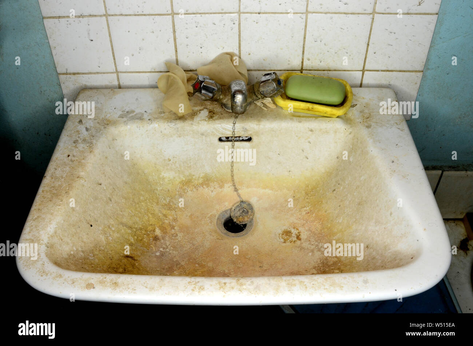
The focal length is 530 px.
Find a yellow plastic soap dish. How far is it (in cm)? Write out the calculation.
Location: (314, 106)
Edges: (275, 98), (351, 104)
Size in pixels = sqrt((351 - 275)^2 + (104 - 98)^2) = 76 px
True size ≈ 12.0 cm
Depth = focal length * true size / size in pixels = 530 * 12.0 / 76 = 83.7 cm
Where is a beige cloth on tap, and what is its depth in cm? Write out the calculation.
Location: (185, 80)
Edges: (165, 94), (242, 62)
Size in pixels = sqrt((242 - 165)^2 + (94 - 62)^2) = 83 px
True size ≈ 13.6 cm
Depth = focal length * true size / size in pixels = 530 * 13.6 / 83 = 86.8 cm
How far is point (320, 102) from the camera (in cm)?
83.1
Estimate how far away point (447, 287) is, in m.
0.99
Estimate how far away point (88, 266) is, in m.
0.72
